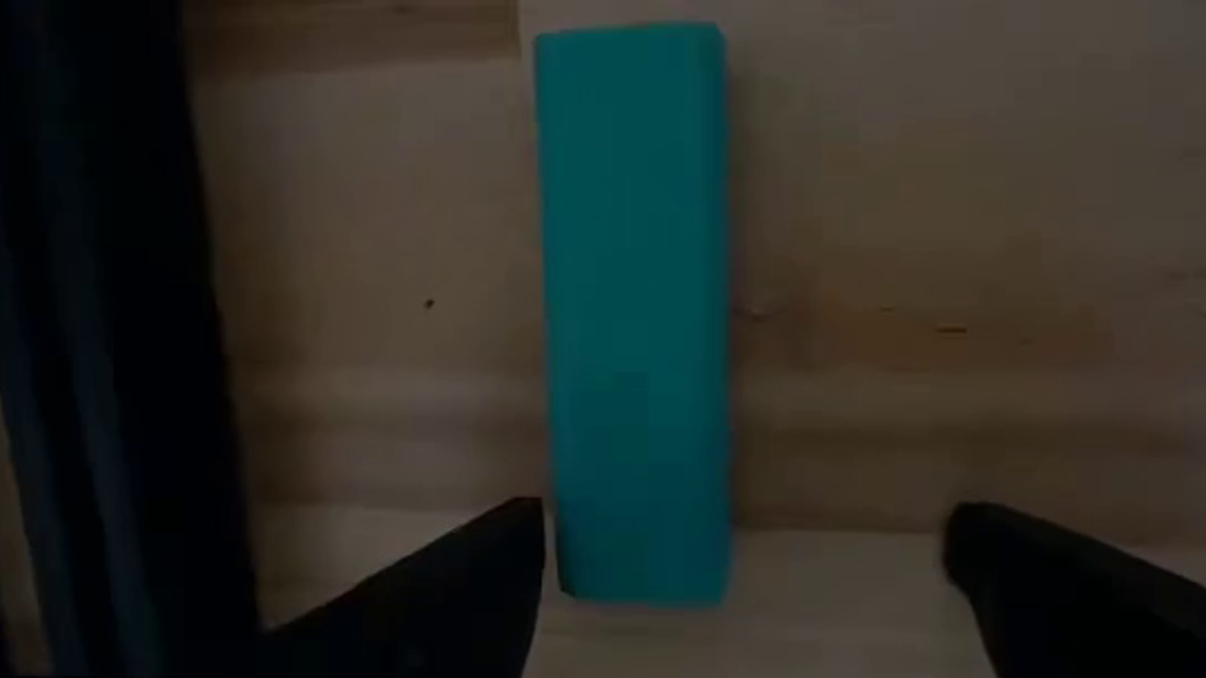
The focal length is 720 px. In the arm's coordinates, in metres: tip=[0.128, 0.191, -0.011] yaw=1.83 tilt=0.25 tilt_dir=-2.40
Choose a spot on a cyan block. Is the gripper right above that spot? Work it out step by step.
Cyan block: pixel (631, 311)
Going straight down, the gripper lands at: (755, 531)
Offset right in the picture ≈ -0.014 m
Offset up in the picture ≈ 0.033 m
Picture right, in the arm's axes = (cos(yaw), sin(yaw)) = (cos(1.83), sin(1.83)) = (-0.256, 0.967)
Picture up, in the arm's axes = (-sin(yaw), cos(yaw)) = (-0.967, -0.256)
Move = offset right × picture right + offset up × picture up = -0.014 × (-0.256, 0.967) + 0.033 × (-0.967, -0.256) = (-0.028, -0.022) m
Target = tip + move = (0.128, 0.191) + (-0.028, -0.022) = (0.100, 0.169) m
Distance to move = √((-0.028)² + (-0.022)²) = 0.036 m
Lined up (within 0.02 m)? 0.036 ≥ 0.02, so no
